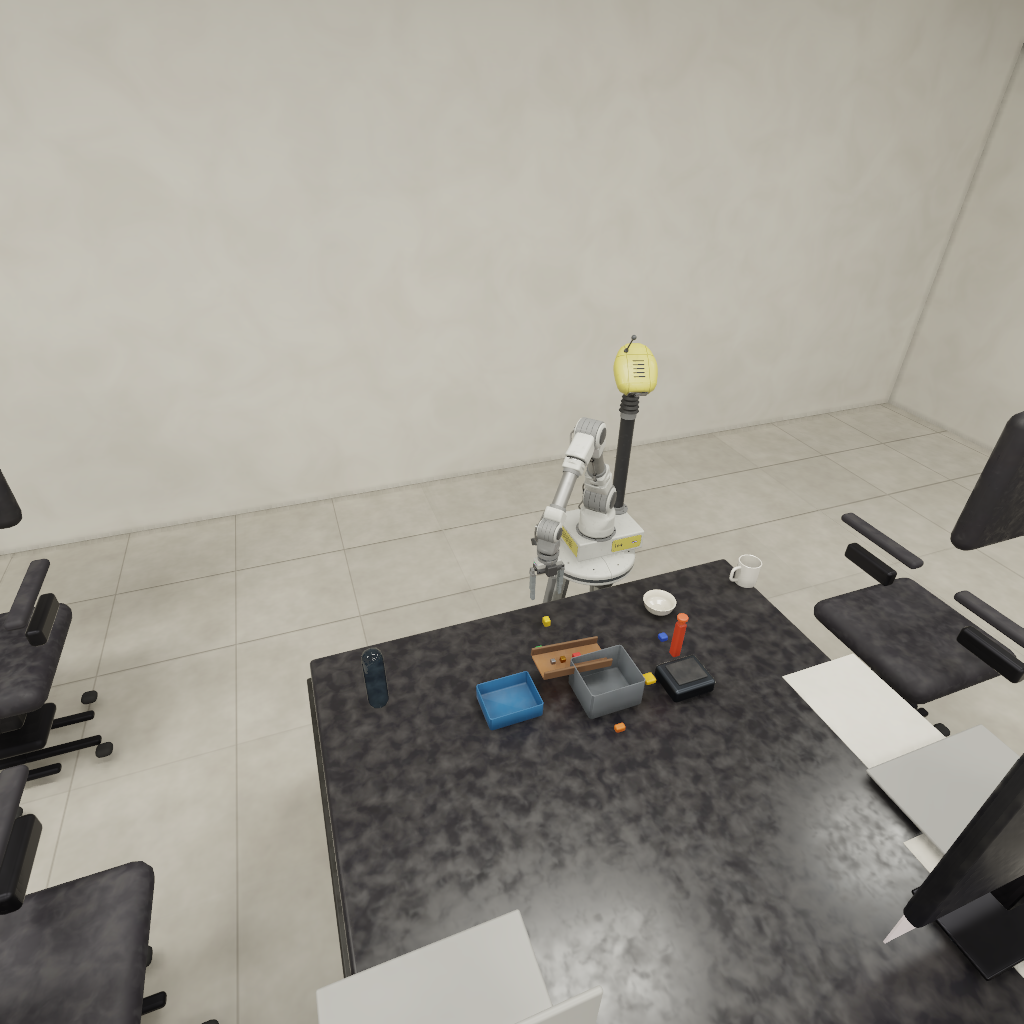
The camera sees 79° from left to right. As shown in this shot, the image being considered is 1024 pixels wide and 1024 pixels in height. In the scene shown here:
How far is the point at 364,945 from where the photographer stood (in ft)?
4.186

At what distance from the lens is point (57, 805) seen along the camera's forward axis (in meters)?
2.328

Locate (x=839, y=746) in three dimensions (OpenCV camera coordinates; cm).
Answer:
(89.2, 63.9, 168.8)

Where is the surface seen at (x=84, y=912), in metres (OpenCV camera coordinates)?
(-1.036, 0.971, 1.501)

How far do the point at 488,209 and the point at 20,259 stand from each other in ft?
7.597

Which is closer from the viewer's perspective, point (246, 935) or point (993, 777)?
point (993, 777)

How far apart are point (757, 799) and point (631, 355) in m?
1.368

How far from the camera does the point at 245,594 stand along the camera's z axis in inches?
130.87

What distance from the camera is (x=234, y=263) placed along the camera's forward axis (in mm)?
3214

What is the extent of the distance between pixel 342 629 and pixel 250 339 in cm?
168.9

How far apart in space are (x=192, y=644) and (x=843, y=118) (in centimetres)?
496.1

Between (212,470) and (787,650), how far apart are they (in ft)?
10.815

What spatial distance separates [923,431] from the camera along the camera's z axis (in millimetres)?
5106

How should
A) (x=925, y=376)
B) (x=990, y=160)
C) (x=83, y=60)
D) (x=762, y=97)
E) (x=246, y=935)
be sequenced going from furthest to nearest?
(x=925, y=376)
(x=990, y=160)
(x=762, y=97)
(x=83, y=60)
(x=246, y=935)

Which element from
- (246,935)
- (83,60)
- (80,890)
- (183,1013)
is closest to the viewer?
(80,890)

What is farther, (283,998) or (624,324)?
(624,324)

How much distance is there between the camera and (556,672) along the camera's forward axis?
176.0cm

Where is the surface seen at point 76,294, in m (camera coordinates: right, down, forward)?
(-2.142, -1.070, 3.047)

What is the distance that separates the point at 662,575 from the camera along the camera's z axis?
2.284 metres

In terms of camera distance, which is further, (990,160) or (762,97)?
(990,160)

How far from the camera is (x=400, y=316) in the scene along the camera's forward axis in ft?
11.998

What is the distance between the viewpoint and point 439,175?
3.333 meters

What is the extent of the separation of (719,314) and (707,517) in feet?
5.037
